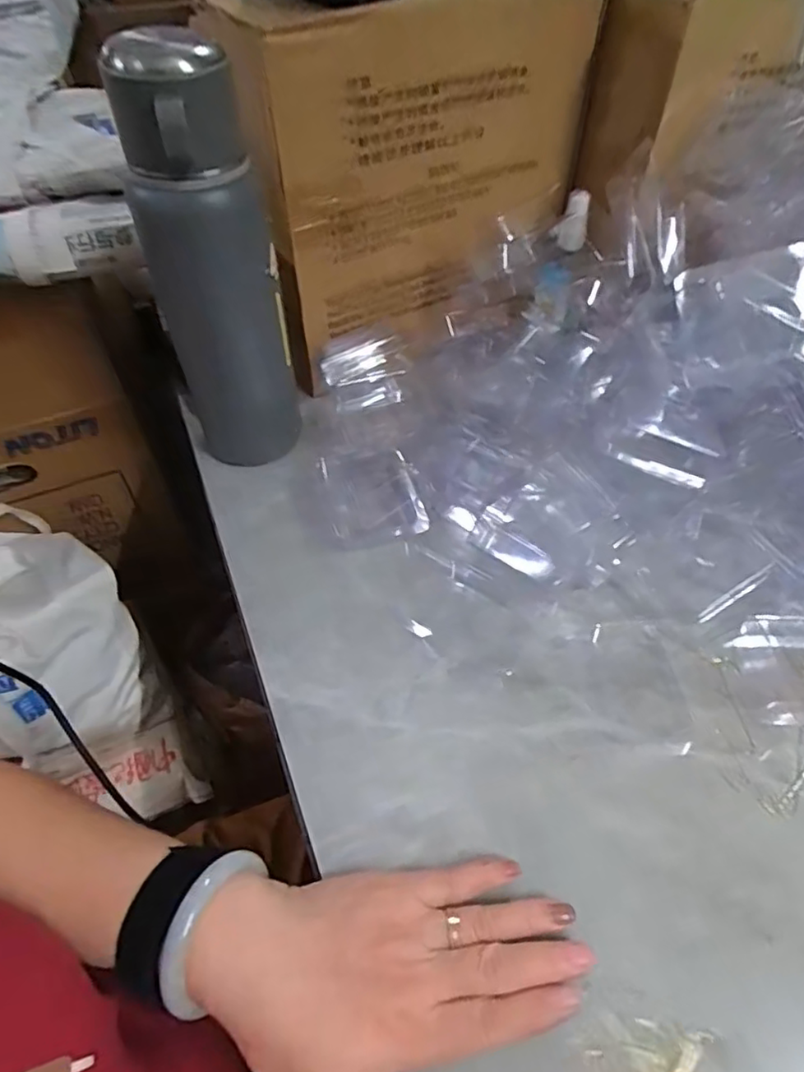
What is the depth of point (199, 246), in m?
0.374
